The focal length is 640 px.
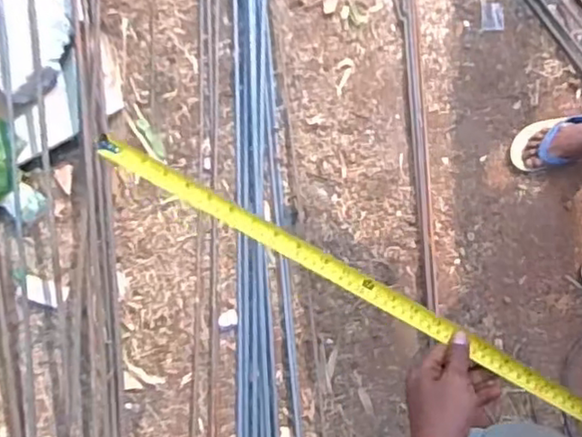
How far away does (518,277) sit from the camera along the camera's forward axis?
141.0 centimetres

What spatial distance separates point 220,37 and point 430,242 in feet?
2.483

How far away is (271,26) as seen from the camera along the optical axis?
5.371 feet

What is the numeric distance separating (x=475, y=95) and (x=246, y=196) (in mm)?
620

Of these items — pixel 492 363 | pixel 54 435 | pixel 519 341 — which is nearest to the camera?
pixel 492 363

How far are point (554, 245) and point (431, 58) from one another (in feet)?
1.816

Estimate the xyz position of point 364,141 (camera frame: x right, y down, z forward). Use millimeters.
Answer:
(185, -191, 1549)

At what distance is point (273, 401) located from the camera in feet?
4.739

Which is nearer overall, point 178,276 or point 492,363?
point 492,363

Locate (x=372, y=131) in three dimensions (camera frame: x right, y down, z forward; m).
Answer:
(0.205, -0.216, 1.551)

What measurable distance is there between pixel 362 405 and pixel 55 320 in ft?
2.357

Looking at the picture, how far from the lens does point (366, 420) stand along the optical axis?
142.7cm

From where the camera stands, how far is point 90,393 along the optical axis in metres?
1.493

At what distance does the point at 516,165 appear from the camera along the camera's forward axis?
1.460m

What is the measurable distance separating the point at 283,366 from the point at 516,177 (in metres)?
0.700

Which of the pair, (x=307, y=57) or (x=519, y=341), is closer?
(x=519, y=341)

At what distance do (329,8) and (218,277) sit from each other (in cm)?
73.5

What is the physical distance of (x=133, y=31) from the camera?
1.690 meters

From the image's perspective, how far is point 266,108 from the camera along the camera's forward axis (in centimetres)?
159.9

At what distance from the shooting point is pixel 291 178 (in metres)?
1.550

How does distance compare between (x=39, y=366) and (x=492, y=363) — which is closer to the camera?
(x=492, y=363)

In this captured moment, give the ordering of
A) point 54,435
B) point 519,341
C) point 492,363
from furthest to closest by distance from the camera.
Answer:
point 54,435, point 519,341, point 492,363

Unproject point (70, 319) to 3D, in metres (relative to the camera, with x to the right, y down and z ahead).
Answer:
(-0.483, 0.223, 1.543)
